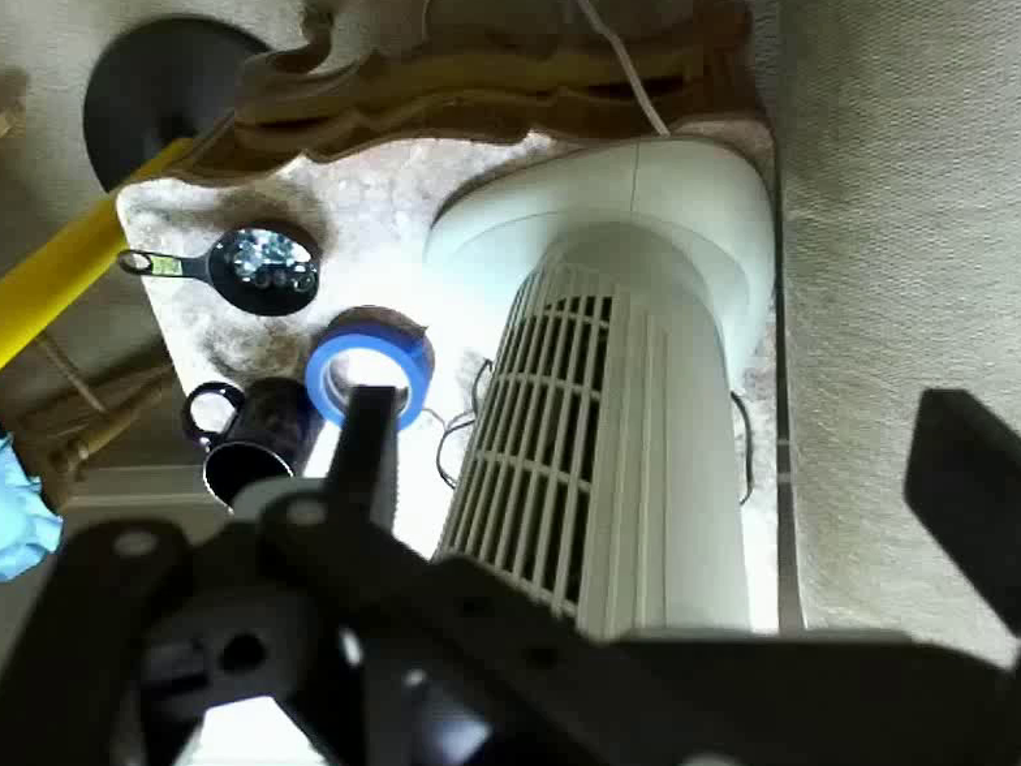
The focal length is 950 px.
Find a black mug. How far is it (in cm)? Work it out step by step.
Location: (258, 450)
Opposite edges: (205, 450), (310, 400)
Apparent span = √((310 − 205)² + (450 − 400)²) = 116 px
Actual span ≈ 10.1 cm
Depth = focal length × actual span / apparent span = 950 × 10.1 / 116 = 82.7 cm
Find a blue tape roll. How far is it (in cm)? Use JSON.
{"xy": [362, 336], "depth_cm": 80.2}
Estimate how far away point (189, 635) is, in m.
0.107
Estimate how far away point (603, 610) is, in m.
0.344
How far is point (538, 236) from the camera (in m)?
0.710
